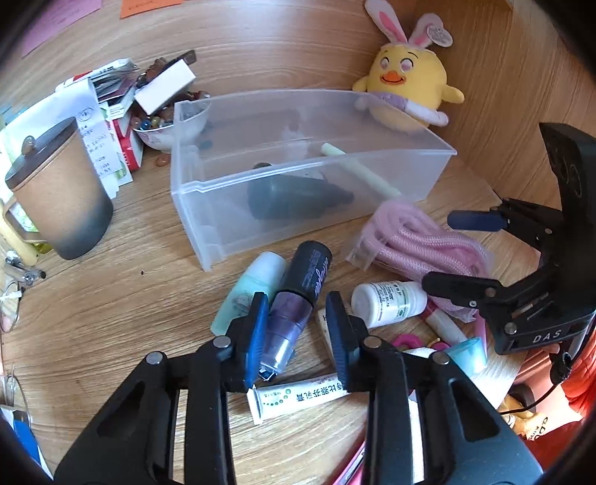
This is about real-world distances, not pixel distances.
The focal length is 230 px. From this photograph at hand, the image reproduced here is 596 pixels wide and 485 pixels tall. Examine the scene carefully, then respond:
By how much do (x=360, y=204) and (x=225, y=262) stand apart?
0.402 feet

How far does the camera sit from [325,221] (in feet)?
0.628

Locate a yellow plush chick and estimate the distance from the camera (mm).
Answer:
[410,86], 267 mm

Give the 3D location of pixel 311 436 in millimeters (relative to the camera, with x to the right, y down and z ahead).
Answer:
(8, 115, 99)

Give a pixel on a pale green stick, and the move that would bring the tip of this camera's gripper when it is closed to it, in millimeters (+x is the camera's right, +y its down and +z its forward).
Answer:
(358, 168), offset (42, -85, 18)

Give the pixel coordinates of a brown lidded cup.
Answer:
[60, 190]

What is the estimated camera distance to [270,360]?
4.35 inches

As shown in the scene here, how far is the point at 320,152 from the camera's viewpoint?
0.896ft

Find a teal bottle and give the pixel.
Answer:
(250, 291)

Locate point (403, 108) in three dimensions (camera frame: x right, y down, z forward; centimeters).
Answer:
(15.8, -20.0, 27.5)

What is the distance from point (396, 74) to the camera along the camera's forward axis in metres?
0.272

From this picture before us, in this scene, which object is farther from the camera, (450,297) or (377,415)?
(450,297)

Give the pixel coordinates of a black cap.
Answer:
(310,267)

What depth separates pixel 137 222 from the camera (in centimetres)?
18.2

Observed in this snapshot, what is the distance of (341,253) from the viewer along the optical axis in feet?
0.608

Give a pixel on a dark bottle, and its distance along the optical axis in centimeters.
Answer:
(298, 198), 14.9 centimeters

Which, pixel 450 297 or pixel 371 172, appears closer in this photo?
pixel 450 297

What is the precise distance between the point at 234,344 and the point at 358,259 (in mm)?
113

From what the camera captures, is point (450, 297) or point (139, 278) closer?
point (450, 297)

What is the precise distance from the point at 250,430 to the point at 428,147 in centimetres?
30.3

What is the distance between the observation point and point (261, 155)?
0.257m

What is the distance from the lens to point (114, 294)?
13.7 centimetres

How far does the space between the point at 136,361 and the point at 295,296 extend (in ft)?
0.399
